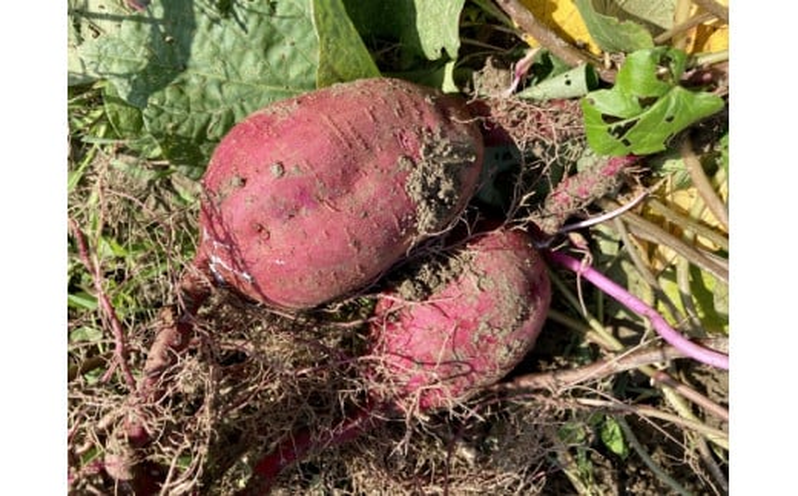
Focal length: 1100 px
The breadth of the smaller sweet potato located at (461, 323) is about 7.1 cm.
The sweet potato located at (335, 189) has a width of 9.6 cm.
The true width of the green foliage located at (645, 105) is 6.1 cm.
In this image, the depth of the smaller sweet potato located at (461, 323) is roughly 57.3 cm.
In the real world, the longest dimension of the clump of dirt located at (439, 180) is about 4.8 cm.
